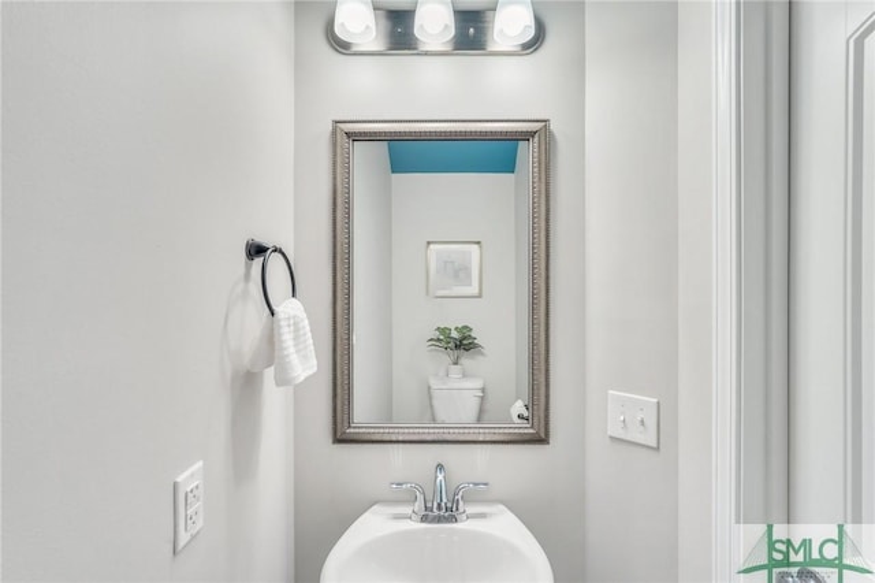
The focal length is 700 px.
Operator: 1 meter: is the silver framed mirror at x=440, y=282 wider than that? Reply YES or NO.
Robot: NO
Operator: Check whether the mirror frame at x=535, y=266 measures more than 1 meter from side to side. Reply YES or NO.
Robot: NO
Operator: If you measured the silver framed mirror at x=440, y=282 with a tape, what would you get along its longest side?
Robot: 0.76 meters
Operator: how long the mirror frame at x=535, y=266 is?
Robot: 0.75 meters
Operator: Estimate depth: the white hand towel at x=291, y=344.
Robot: 1.27 meters
